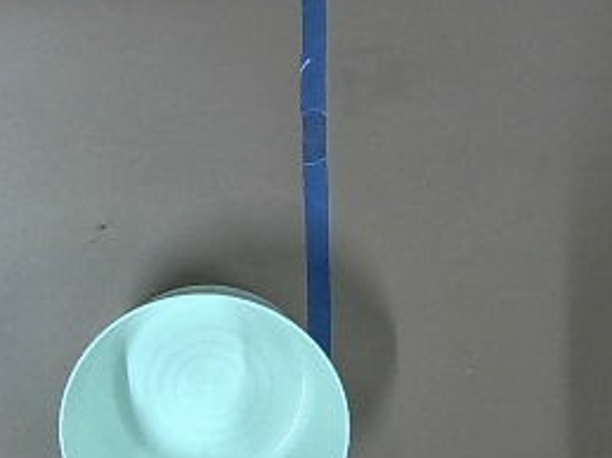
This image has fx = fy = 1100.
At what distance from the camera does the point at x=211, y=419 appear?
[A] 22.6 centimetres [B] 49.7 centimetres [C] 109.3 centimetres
B
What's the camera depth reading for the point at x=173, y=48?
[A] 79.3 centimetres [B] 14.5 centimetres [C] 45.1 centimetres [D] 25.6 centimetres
C
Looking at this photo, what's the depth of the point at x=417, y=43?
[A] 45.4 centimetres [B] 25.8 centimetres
A
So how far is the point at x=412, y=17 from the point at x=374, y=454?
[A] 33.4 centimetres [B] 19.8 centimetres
B
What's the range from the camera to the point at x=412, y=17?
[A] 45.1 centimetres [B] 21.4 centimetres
A
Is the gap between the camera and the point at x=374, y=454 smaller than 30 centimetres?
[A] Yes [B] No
B
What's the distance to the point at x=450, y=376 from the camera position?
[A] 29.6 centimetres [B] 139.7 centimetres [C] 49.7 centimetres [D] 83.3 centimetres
C
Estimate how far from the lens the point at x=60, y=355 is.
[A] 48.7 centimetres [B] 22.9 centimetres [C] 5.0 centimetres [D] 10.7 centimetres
A
